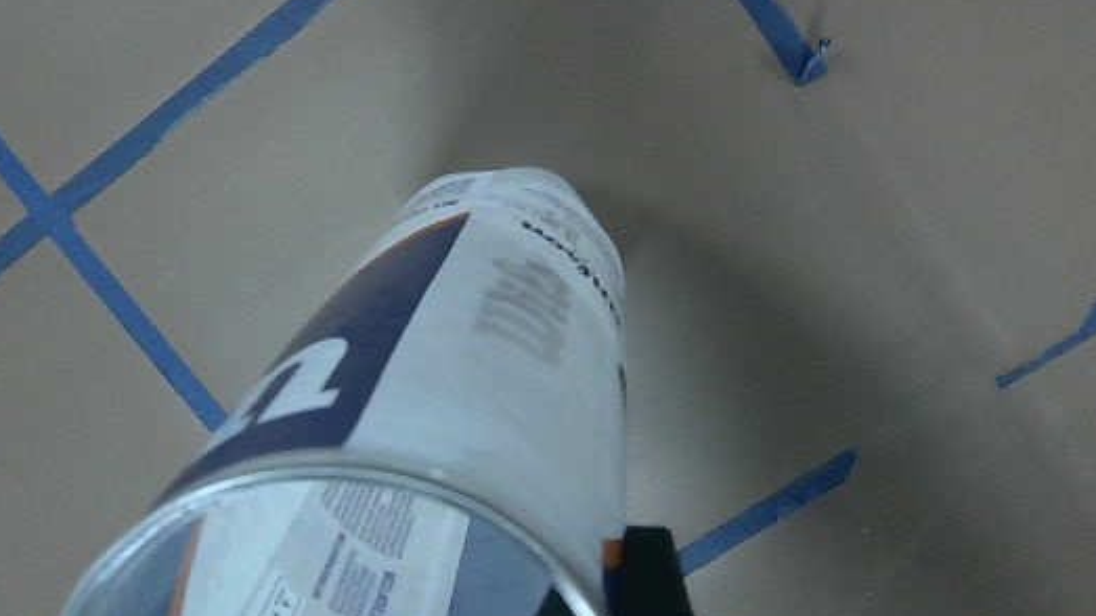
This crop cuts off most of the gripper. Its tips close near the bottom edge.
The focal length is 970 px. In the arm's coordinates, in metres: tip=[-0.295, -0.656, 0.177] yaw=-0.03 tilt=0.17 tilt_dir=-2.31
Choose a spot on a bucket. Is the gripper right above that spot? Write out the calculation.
Bucket: at (430, 386)
Going straight down, the gripper lands at: (626, 289)
Offset right in the picture ≈ -0.028 m
Offset up in the picture ≈ 0.037 m, after correcting for the viewing angle (in raw pixels, the point is below the landing spot)
Picture right, in the arm's axes = (cos(yaw), sin(yaw)) = (cos(-0.03), sin(-0.03)) = (1.000, -0.030)
Picture up, in the arm's axes = (-sin(yaw), cos(yaw)) = (0.030, 1.000)
Move = offset right * picture right + offset up * picture up = -0.028 * (1.000, -0.030) + 0.037 * (0.030, 1.000) = (-0.027, 0.038) m
Target = tip + move = (-0.295, -0.656) + (-0.027, 0.038) = (-0.322, -0.618) m
Distance to move = sqrt((-0.027)^2 + 0.038^2) = 0.047 m
Lined up (within 0.02 m)? 0.047 >= 0.02, so no
